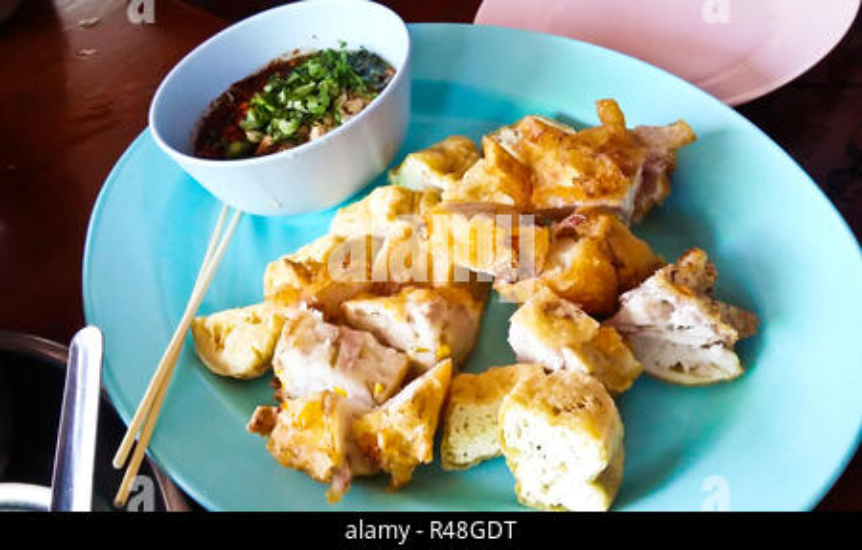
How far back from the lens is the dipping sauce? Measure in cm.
Along the camera's viewing axis, the dipping sauce is 34.9 cm out.
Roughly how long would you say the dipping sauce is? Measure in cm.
The estimate for the length of the dipping sauce is 7.5 cm.
